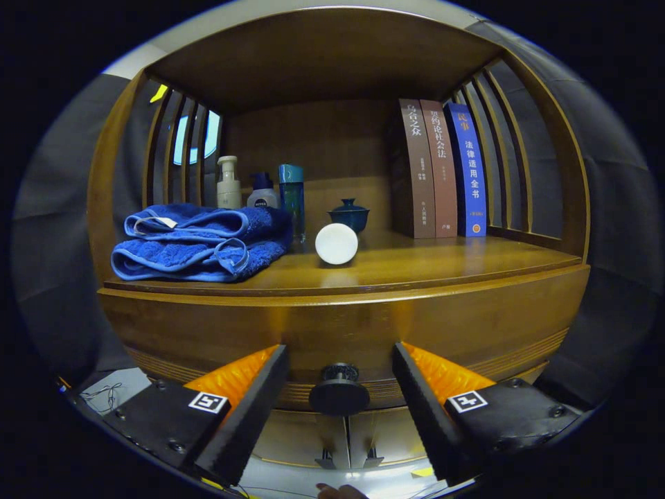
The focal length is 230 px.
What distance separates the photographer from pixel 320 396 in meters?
0.099

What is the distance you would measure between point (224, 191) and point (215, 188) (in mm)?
121

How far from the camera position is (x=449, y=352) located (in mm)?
130

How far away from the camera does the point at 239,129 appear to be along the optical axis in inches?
17.56

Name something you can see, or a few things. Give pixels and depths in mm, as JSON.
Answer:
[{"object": "drawer", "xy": [343, 329], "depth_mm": 130}]

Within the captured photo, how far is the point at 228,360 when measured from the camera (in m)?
0.137

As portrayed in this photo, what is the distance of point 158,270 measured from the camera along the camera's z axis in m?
0.161

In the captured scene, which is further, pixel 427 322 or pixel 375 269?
pixel 375 269

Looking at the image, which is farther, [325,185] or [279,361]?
[325,185]

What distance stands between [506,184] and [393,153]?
220 mm

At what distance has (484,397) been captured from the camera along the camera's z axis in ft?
0.175

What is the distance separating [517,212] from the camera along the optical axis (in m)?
0.252

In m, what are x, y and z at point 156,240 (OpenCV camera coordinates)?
(-0.168, -0.012, 0.169)

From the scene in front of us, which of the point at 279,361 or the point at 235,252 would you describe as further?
the point at 235,252

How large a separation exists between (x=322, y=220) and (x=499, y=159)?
381 mm

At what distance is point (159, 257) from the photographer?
161 mm

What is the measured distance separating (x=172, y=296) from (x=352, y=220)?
0.294m

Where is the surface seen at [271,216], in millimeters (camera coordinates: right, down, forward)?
(-66, -42, 240)
